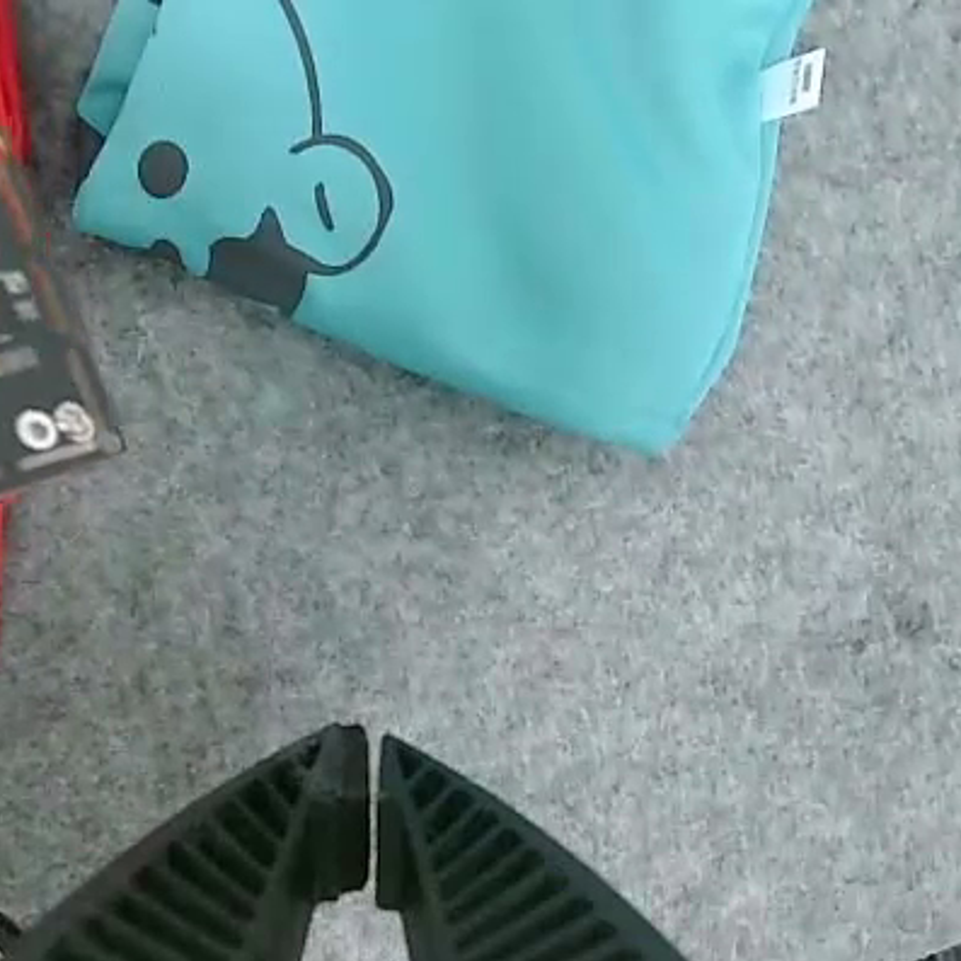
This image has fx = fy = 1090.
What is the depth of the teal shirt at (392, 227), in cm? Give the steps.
Actual size: about 15.2 cm
Edge pixels: (78, 227), (763, 227)
Apparent size = 763 - 78 = 685 px
Depth = focal length * actual size / apparent size = 1090 * 15.2 / 685 = 24.2 cm
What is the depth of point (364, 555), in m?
0.265
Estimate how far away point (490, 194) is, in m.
0.240
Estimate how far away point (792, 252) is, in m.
0.292
